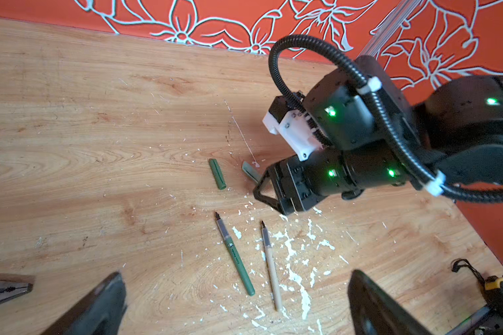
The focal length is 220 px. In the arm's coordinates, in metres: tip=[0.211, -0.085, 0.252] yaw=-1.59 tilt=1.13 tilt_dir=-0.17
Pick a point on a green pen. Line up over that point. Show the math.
Green pen: pixel (229, 242)
Where the gripper would land: (172, 319)
Error right in the image ~ 0.071 m
Error up in the image ~ 0.090 m
Image right, in the arm's axes = (cos(yaw), sin(yaw)) = (cos(-1.59), sin(-1.59)) = (-0.019, -1.000)
Image up, in the arm's axes = (-sin(yaw), cos(yaw)) = (1.000, -0.019)
Move = error right * image right + error up * image up = 0.071 * (-0.019, -1.000) + 0.090 * (1.000, -0.019) = (0.089, -0.073) m
New position = tip + move = (0.211, -0.085) + (0.089, -0.073) = (0.300, -0.158) m
Length of the move = sqrt(0.089**2 + (-0.073)**2) = 0.115 m
Already lined up (within 0.02 m)? 0.115 >= 0.02, so no
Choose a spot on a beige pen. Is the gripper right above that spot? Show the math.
Beige pen: pixel (264, 230)
Where the gripper would land: (172, 319)
Error right in the image ~ 0.135 m
Error up in the image ~ 0.115 m
Image right, in the arm's axes = (cos(yaw), sin(yaw)) = (cos(-1.59), sin(-1.59)) = (-0.019, -1.000)
Image up, in the arm's axes = (-sin(yaw), cos(yaw)) = (1.000, -0.019)
Move = error right * image right + error up * image up = 0.135 * (-0.019, -1.000) + 0.115 * (1.000, -0.019) = (0.112, -0.137) m
New position = tip + move = (0.211, -0.085) + (0.112, -0.137) = (0.323, -0.222) m
Length of the move = sqrt(0.112**2 + (-0.137)**2) = 0.177 m
Lined up (within 0.02 m)? 0.177 >= 0.02, so no
